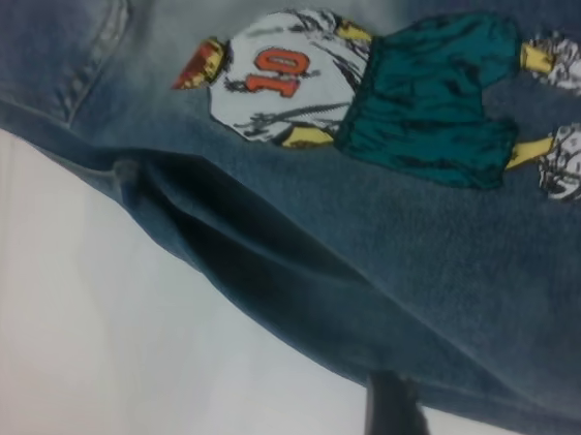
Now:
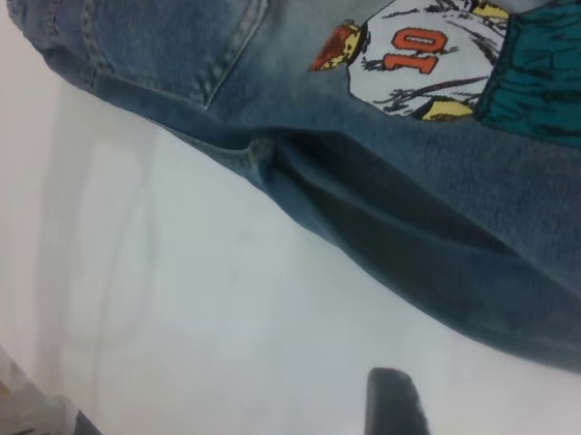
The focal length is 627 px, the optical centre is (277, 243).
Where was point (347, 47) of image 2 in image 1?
[210, 65]
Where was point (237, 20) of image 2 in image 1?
[96, 30]
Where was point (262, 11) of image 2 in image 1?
[122, 23]
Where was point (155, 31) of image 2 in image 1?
[13, 40]
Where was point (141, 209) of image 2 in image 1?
[11, 231]
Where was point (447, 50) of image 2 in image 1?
[309, 73]
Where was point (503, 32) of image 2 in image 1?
[366, 56]
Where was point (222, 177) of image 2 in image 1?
[94, 198]
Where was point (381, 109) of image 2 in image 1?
[242, 133]
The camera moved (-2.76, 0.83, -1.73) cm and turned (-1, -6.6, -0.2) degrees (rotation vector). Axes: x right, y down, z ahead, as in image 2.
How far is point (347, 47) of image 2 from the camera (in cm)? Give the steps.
Same point in image 1: (210, 65)
Lens distortion: small
Corrected for the turn = (210, 65) rotated by (1, 6.6, 0.2) degrees = (283, 54)
Shift in x = 283 - 347 = -64 px
Pixels from centre = 283 - 277 = 6 px
Depth = (focal length * move right - pixels from centre * move ahead) / shift = (627 * (-2.76) - 6 * (-1.73)) / (-64) = (-1730.52 - (-10.38)) / (-64) = -1720.14 / (-64) = 26.9 cm
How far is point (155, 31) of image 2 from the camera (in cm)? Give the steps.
Same point in image 1: (13, 40)
Lens distortion: small
Corrected for the turn = (13, 40) rotated by (1, 6.6, 0.2) degrees = (94, 36)
Shift in x = 94 - 155 = -61 px
Pixels from centre = 94 - 277 = -183 px
Depth = (focal length * move right - pixels from centre * move ahead) / shift = (627 * (-2.76) - (-183) * (-1.73)) / (-61) = (-1730.52 - 316.59) / (-61) = -2047.11 / (-61) = 33.6 cm
